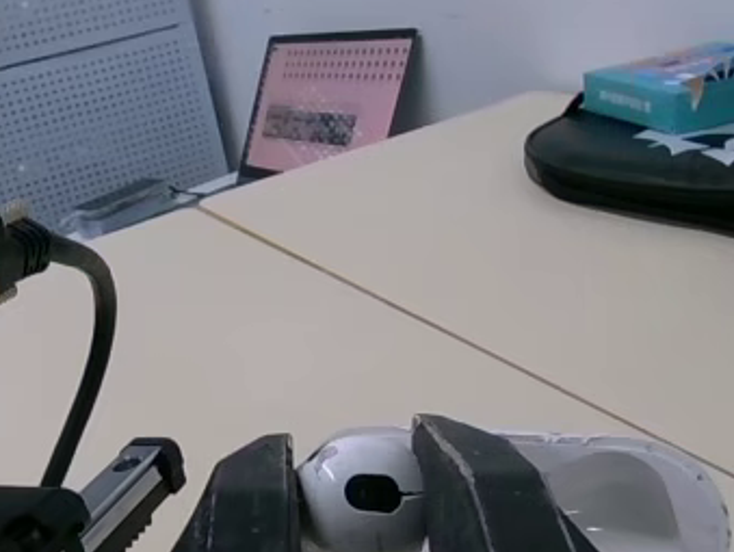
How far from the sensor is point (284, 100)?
135.5 cm

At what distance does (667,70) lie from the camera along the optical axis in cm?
67.1

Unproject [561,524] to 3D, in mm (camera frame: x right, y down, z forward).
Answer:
(17, 22, 74)

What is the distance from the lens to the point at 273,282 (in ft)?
1.754

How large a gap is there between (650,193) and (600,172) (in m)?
0.043

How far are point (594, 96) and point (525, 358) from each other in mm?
361

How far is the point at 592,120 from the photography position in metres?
0.698

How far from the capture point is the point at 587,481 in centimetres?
10.2

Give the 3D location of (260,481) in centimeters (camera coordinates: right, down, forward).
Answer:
(-1.0, 2.0, 8.1)

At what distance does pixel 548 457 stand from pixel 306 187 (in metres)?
0.618

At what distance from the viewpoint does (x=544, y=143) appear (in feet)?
2.169

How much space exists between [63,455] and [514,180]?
49.3 centimetres

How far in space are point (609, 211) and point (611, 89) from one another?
0.153 m

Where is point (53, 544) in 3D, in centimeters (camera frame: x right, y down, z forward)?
(-5.1, 4.3, 12.9)

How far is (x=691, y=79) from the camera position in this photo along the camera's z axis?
2.099ft

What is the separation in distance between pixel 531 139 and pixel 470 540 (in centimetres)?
62.8

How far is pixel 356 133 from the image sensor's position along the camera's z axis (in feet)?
4.061

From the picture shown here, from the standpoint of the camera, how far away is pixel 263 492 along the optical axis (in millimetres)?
79
